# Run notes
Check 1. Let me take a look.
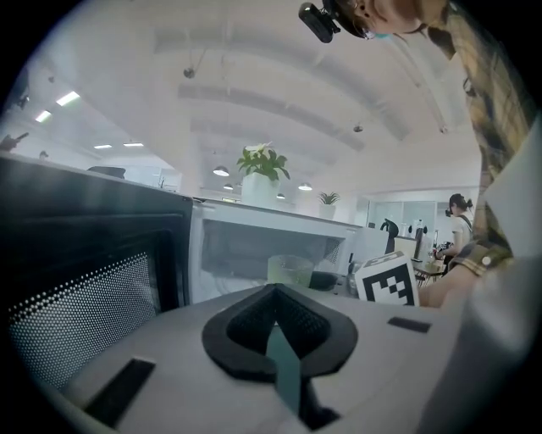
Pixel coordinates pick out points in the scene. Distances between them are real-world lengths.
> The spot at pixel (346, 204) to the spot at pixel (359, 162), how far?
Roughly 156 centimetres.
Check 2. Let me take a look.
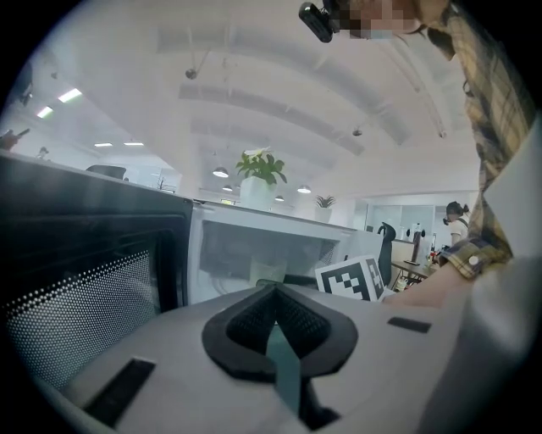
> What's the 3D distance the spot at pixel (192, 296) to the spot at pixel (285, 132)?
Roughly 418 centimetres.
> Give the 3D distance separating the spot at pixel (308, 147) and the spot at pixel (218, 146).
Roughly 316 centimetres.
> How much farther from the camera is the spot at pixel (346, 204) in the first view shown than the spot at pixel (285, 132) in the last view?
91 centimetres.
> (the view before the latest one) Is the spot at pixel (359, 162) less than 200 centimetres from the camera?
No.
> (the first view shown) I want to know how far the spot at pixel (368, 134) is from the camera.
Roughly 260 centimetres.
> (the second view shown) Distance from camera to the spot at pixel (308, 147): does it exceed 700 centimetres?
No.
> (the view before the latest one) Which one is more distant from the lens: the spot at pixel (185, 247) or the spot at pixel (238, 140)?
The spot at pixel (238, 140).
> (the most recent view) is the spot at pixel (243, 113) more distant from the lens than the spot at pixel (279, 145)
No.
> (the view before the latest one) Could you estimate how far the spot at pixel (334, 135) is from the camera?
Roughly 310 centimetres.
